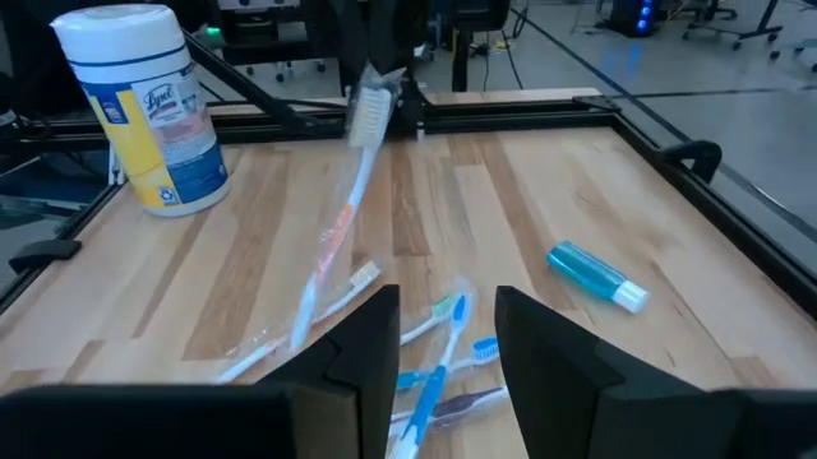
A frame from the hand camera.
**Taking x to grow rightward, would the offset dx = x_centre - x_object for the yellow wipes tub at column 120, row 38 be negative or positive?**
Positive

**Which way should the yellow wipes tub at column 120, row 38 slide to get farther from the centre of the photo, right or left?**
Left

